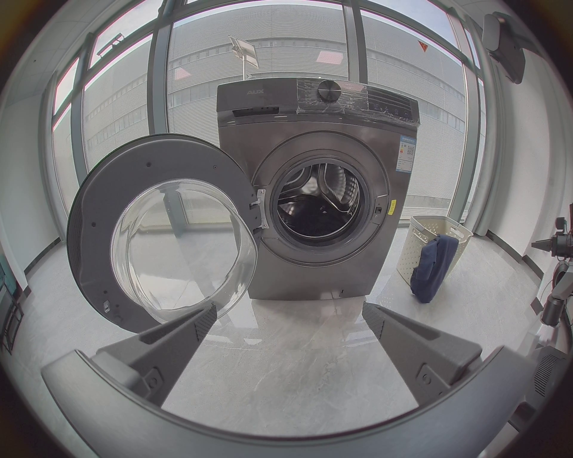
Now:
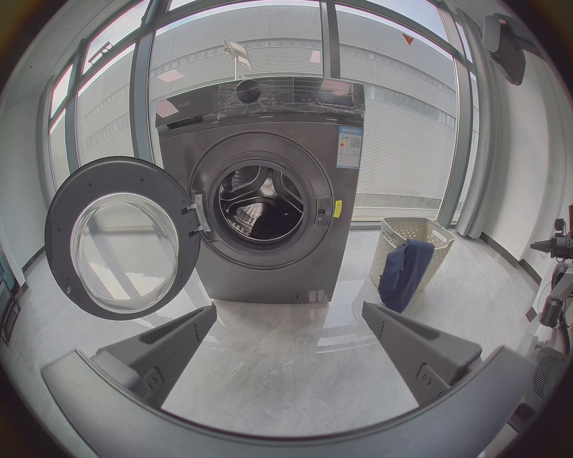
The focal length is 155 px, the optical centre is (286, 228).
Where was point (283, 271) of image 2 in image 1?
[335, 266]
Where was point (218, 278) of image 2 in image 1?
[265, 277]
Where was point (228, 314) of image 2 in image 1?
[272, 313]
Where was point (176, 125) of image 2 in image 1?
[244, 112]
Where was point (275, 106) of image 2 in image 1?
[353, 110]
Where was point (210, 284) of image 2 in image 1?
[256, 284]
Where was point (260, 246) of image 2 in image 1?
[313, 243]
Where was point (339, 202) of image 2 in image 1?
[394, 201]
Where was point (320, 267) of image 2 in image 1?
[369, 261]
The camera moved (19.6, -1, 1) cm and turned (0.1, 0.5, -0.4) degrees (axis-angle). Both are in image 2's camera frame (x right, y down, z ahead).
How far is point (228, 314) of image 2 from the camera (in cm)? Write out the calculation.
Same point in image 1: (272, 313)
Lens distortion: too large to triangulate
Depth by eye: about 62.6 cm
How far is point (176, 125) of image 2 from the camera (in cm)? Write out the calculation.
Same point in image 1: (244, 112)
Lens distortion: too large to triangulate
Depth by eye: about 32.3 cm
